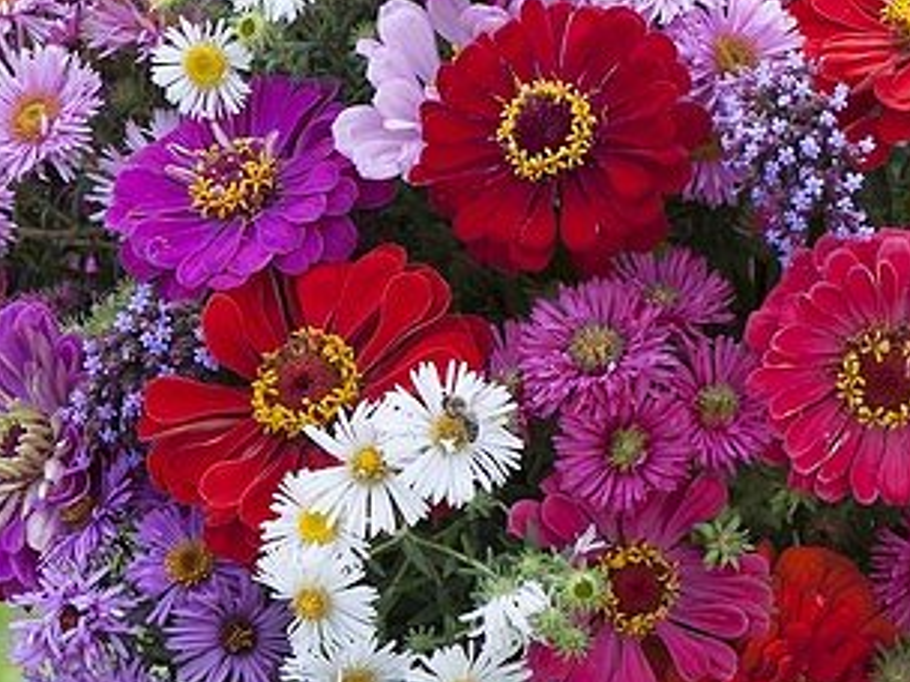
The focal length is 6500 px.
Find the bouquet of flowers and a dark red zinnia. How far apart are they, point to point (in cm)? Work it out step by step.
Bouquet of flowers: pixel (758, 186), depth ~ 157.7 cm
Dark red zinnia: pixel (291, 378), depth ~ 158.8 cm
Offset across the image ~ 12.3 cm
Depth offset = 158.8 - 157.7 = 1.1 cm
Straight-line distance = sqrt(offset across the image**2 + depth offset**2) = sqrt(12.3**2 + 1.1**2) = 12.3 cm
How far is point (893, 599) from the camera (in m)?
1.59
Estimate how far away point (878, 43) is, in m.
1.59
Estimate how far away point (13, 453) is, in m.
1.64
